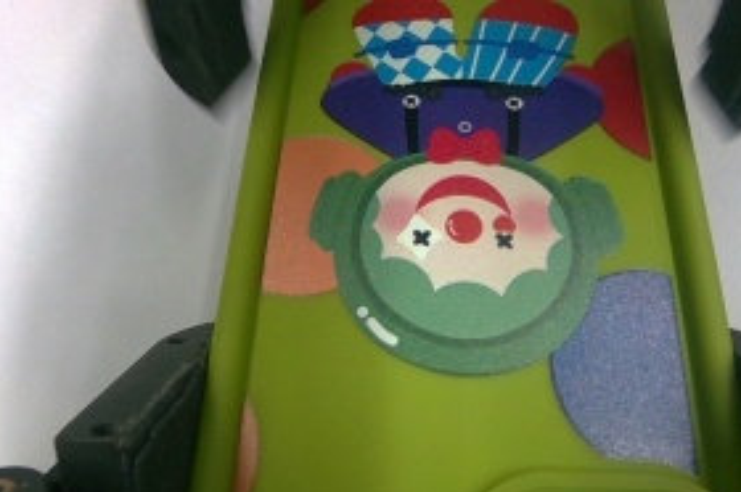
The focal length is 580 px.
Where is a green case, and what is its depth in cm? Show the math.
Position in the image: (472, 435)
Edge pixels: (218, 317), (723, 317)
Span in pixels = 723 - 218 = 505 px
Real span ~ 6.7 cm
Distance from the camera = focal length * real span / span in pixels = 580 * 6.7 / 505 = 7.7 cm
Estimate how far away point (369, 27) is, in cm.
9.8
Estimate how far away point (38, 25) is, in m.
0.180
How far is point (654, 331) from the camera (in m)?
0.076
